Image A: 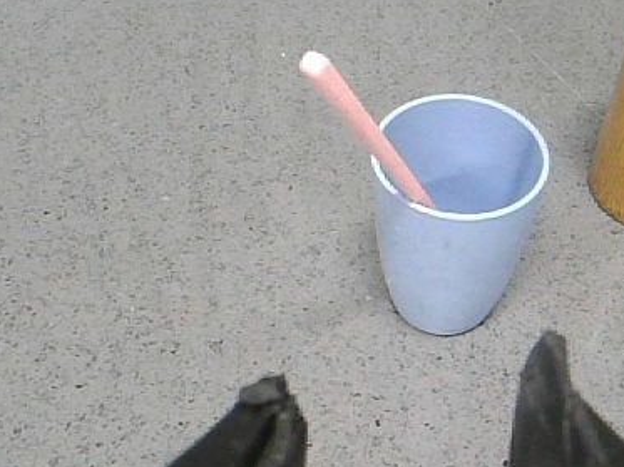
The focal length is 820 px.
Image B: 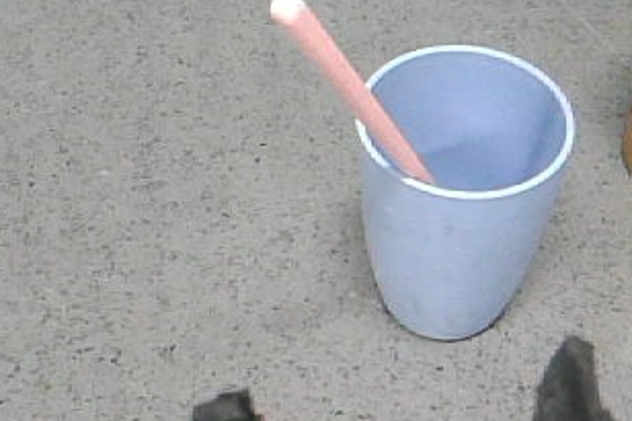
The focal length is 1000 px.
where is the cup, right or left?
Right.
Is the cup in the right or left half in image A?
Right.
